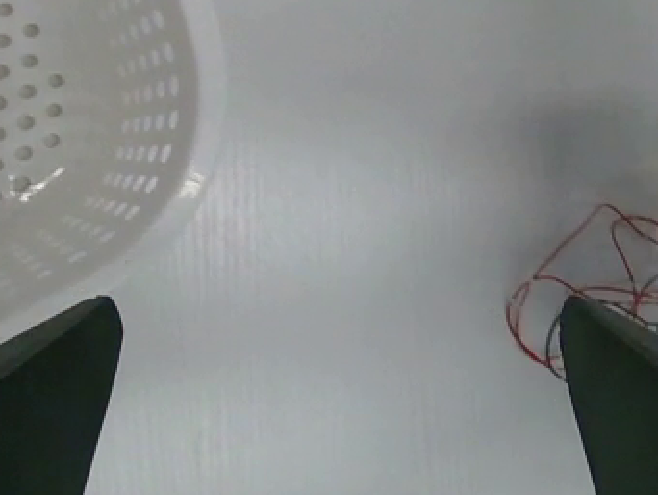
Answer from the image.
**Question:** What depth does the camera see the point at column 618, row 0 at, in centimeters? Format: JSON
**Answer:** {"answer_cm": 41.9}

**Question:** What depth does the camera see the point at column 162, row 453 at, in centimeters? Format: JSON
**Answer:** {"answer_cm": 34.0}

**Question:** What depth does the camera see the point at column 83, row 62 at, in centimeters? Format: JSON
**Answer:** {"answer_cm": 30.7}

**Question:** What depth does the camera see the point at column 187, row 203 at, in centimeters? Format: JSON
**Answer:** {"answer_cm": 24.7}

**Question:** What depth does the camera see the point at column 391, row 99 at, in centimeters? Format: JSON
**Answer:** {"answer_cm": 36.9}

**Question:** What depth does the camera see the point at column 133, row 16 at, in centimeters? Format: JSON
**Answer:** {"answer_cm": 27.1}

